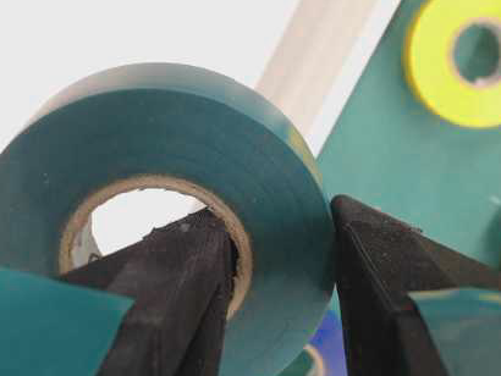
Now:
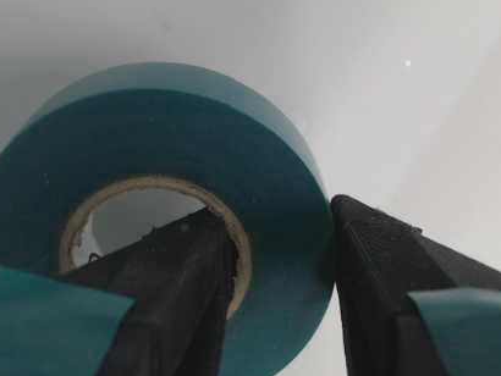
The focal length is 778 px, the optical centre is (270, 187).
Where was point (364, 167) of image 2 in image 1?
[163, 53]
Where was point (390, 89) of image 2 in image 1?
[169, 16]
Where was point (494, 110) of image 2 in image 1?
[217, 23]
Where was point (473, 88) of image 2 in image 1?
[206, 14]
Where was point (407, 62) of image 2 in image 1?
[175, 4]
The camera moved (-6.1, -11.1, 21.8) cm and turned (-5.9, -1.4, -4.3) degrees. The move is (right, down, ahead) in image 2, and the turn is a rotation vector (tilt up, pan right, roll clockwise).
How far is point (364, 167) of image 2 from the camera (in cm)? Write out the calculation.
Match in image 1: (163, 53)
Lens distortion: small
Corrected for the turn = (163, 53) rotated by (5.9, 1.4, 4.3) degrees = (194, -38)
Disparity in y = -38 − 167 = -205 px
Pixels from centre = -38 − 187 = -225 px
Depth = (focal length × move down − pixels from centre × move ahead) / disparity = (778 × (-11.1) − (-225) × 21.8) / (-205) = (-8635.8 − (-4905)) / (-205) = -3730.8 / (-205) = 18.2 cm
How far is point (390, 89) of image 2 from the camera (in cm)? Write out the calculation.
Match in image 1: (169, 16)
Lens distortion: small
Corrected for the turn = (169, 16) rotated by (5.9, 1.4, 4.3) degrees = (202, -76)
Disparity in x = 202 − 390 = -188 px
Pixels from centre = 202 − 270 = -68 px
Depth = (focal length × move right − pixels from centre × move ahead) / disparity = (778 × (-6.1) − (-68) × 21.8) / (-188) = (-4745.8 − (-1482.4)) / (-188) = -3263.4 / (-188) = 17.4 cm
